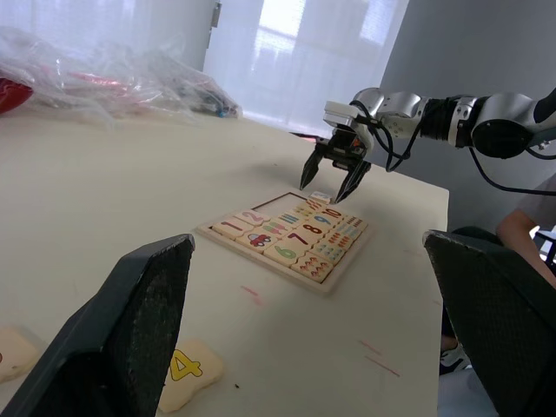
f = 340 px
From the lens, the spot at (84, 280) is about 20.2 centimeters away.
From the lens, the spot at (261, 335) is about 19.9 centimeters away.
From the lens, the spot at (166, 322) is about 7.9 centimeters away.
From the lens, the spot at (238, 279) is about 24.8 centimeters away.
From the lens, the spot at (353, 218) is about 43.3 centimeters away.
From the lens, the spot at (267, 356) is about 18.6 centimeters away.
